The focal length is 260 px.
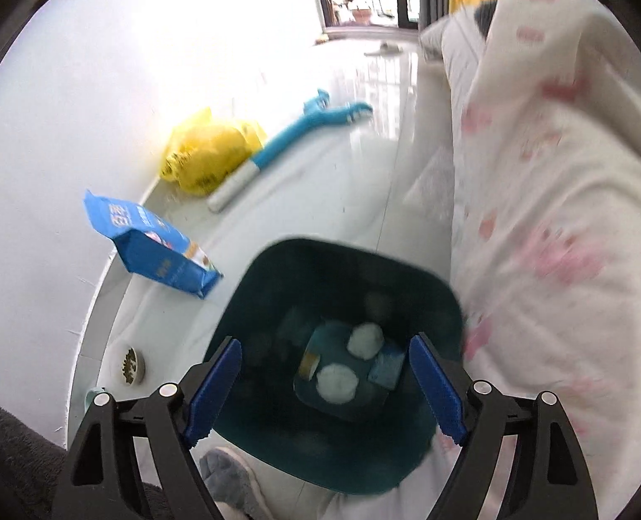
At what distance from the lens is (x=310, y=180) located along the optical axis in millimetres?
687

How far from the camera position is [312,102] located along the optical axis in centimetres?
82.7

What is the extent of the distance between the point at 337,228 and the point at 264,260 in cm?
35.6

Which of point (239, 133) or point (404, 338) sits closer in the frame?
point (404, 338)

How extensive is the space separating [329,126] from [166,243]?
643 millimetres

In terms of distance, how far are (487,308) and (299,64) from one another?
5.161 feet

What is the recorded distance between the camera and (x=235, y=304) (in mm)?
251

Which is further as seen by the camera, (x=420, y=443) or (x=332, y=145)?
(x=332, y=145)

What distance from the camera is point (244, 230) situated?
0.650 meters

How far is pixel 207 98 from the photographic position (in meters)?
0.772

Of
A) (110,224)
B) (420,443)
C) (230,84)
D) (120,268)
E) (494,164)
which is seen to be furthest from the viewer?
(230,84)

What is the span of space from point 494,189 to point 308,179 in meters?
0.560

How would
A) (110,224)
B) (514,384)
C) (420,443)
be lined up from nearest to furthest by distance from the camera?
(514,384) → (420,443) → (110,224)

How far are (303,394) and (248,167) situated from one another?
0.614 metres

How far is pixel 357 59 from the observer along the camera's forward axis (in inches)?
43.27

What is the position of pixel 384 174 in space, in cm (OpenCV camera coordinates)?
(17.1, -23.3, 65.5)

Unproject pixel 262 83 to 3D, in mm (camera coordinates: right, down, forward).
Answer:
(-293, -883, 1040)

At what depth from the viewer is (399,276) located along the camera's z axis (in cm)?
24.5

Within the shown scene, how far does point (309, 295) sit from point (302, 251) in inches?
4.42

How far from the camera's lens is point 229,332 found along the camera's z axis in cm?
25.0

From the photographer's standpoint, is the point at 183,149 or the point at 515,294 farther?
the point at 183,149

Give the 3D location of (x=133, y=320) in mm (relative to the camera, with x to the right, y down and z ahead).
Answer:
(-545, 172, 589)

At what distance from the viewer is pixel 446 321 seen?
22.0 centimetres
